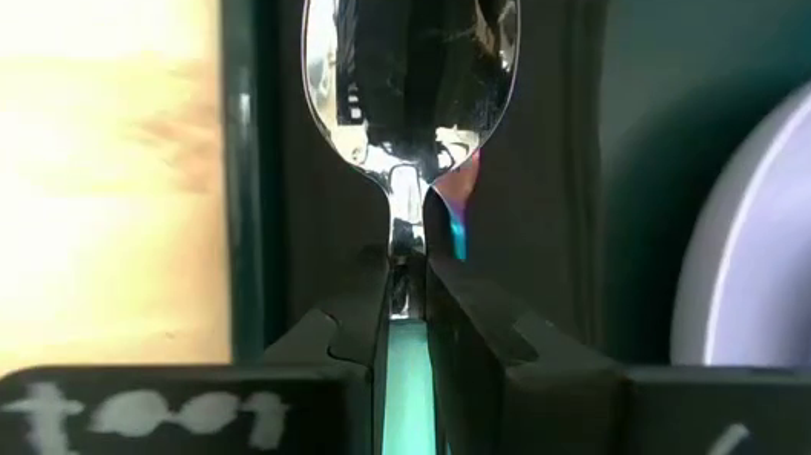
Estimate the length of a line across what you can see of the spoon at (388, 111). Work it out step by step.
True span ≈ 3.8 cm
Opposite edges: (311, 111), (502, 111)
Span in pixels = 502 - 311 = 191 px
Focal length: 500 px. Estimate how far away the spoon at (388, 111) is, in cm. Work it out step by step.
Distance from the camera = focal length · true span / span in pixels = 500 · 3.8 / 191 = 9.9 cm
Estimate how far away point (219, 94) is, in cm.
16.5
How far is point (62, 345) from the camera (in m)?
0.151
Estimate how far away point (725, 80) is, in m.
0.223
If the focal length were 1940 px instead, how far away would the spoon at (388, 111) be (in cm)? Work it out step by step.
Distance from the camera = focal length · true span / span in pixels = 1940 · 3.8 / 191 = 38.6 cm
